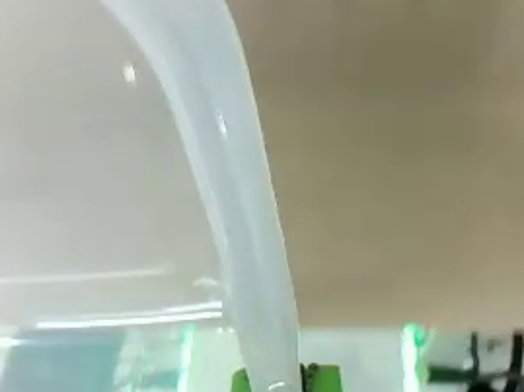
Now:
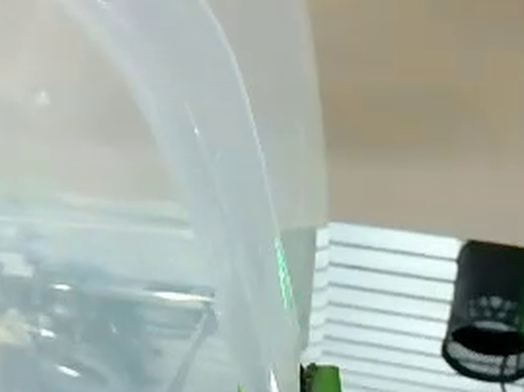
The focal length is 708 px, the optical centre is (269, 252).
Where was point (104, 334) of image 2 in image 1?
out of view
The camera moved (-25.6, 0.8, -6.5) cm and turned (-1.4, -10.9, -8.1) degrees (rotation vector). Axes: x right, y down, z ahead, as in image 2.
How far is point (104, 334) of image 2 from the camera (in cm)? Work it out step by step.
Same point in image 1: out of view, so can't triangulate
Estimated depth ≈ 25.5 cm
